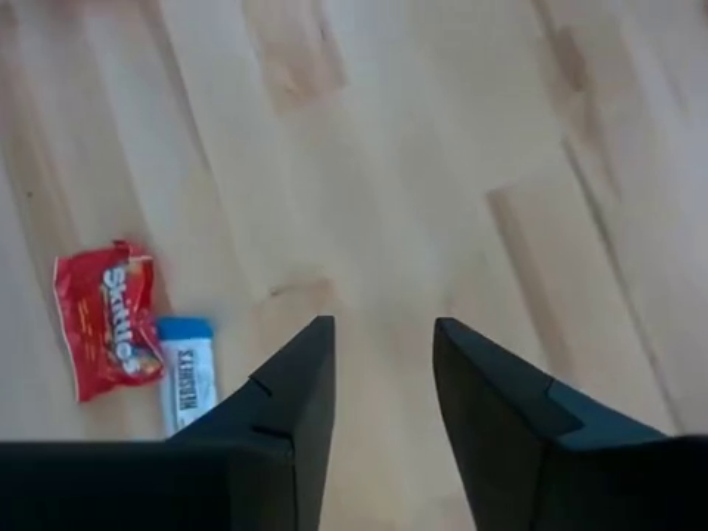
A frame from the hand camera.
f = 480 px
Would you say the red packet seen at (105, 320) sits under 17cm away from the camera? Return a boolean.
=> False
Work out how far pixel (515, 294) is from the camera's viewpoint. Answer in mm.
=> 233mm.
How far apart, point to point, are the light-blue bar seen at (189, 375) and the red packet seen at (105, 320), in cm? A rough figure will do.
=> 6cm.
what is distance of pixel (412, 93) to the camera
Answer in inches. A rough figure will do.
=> 10in.
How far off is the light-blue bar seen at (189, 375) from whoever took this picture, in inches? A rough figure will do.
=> 10in.
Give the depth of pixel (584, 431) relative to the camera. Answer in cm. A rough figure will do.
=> 6cm.
